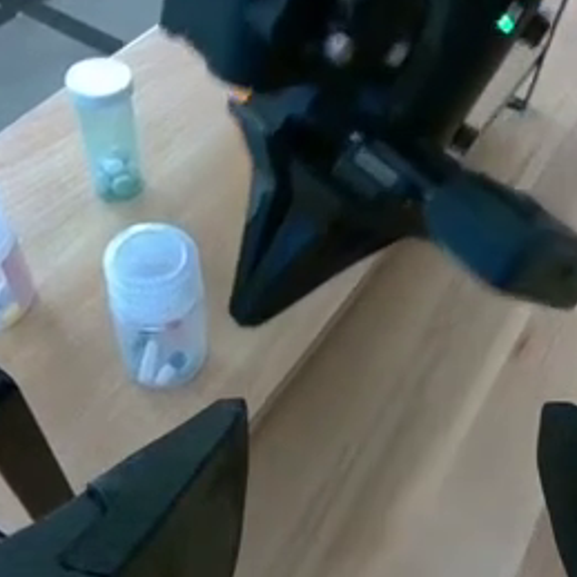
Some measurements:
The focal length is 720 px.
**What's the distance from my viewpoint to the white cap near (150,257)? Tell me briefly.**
236 mm from the camera.

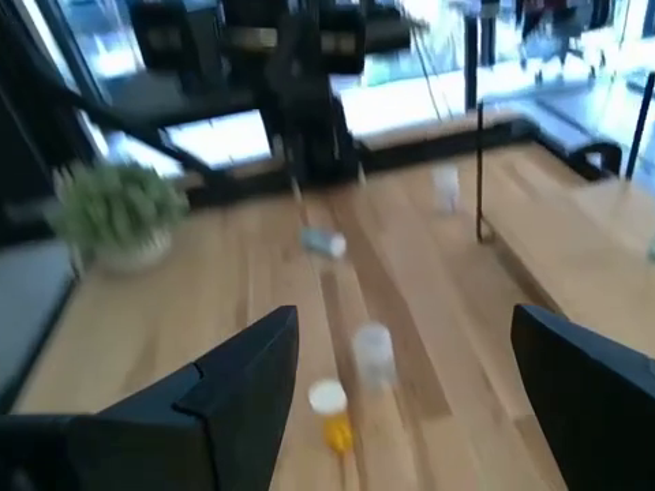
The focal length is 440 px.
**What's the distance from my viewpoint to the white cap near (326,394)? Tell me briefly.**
330 mm from the camera.

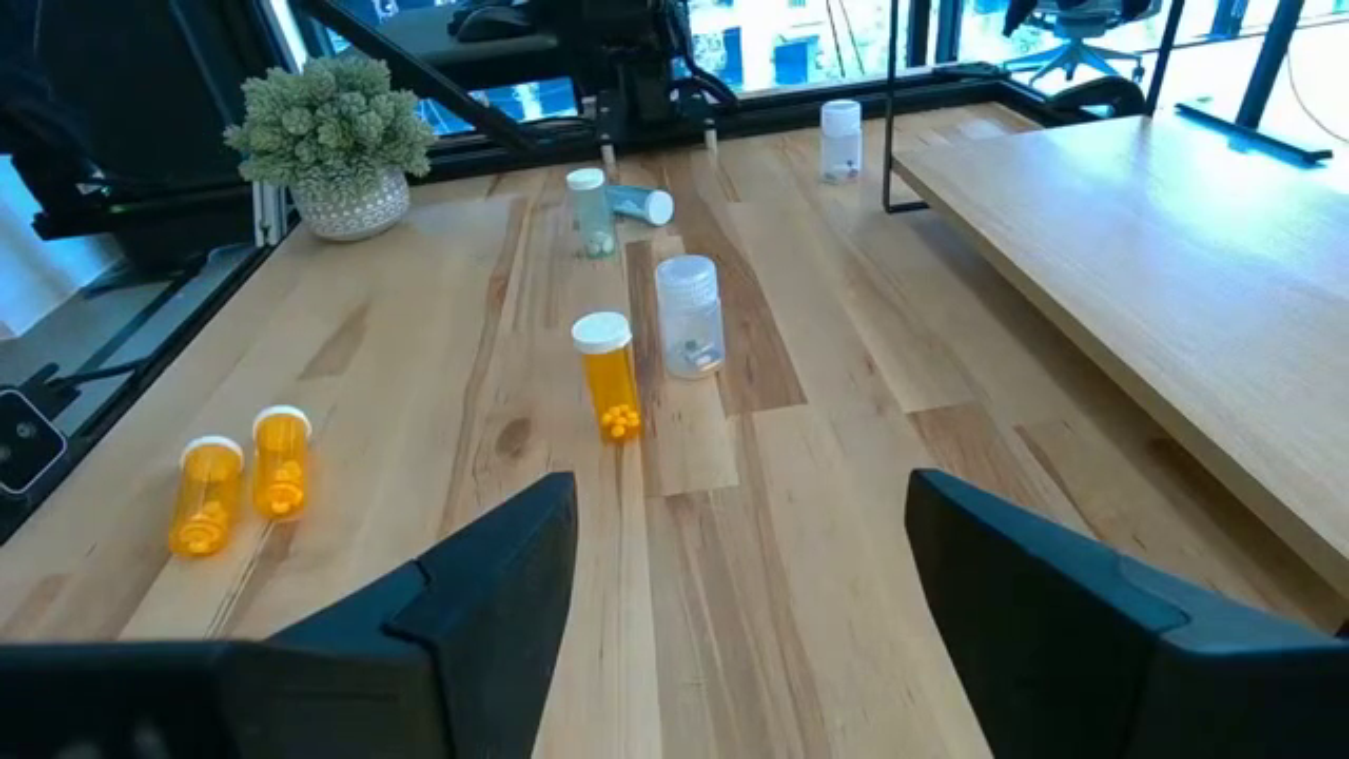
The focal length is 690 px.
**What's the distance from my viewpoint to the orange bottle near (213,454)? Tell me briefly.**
335 mm from the camera.

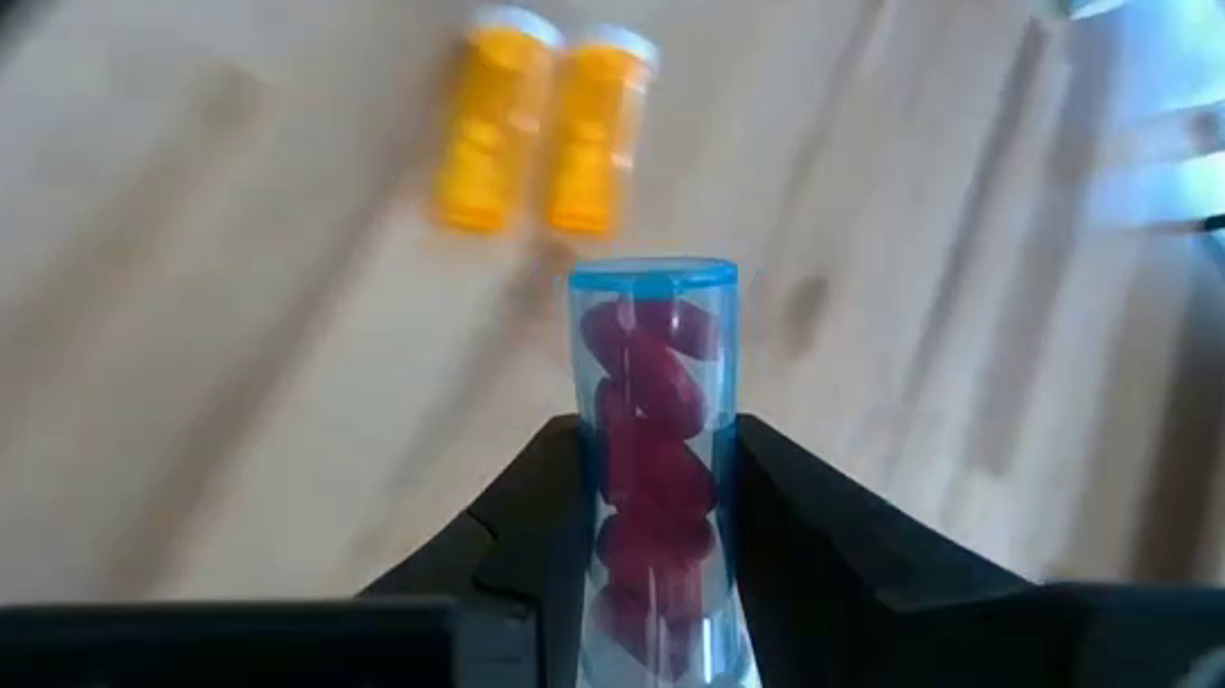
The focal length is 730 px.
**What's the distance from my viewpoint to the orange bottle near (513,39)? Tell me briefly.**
208 mm from the camera.

